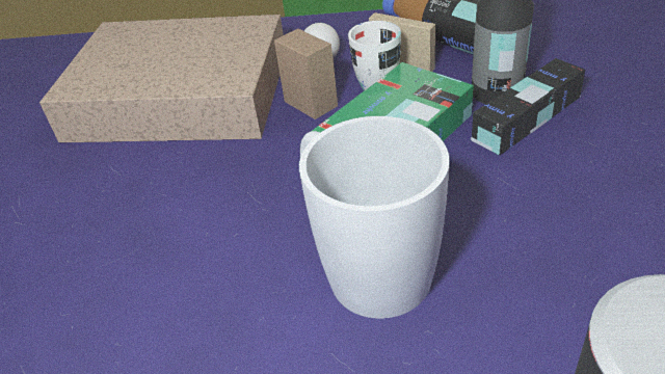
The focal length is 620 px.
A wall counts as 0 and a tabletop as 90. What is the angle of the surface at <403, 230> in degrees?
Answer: 2
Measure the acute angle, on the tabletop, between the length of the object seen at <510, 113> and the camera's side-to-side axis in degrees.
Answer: 41
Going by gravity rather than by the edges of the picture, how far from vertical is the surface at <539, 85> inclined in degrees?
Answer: 90
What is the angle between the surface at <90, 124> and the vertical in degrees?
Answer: 0
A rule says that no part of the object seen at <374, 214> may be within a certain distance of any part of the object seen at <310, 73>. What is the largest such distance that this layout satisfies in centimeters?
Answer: 12
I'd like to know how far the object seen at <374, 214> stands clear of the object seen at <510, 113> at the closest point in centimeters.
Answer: 12
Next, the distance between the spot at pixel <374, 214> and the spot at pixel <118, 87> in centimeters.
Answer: 32
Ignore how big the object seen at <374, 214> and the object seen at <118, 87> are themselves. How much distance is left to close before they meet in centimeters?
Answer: 11
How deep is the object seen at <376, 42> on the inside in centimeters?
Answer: 5
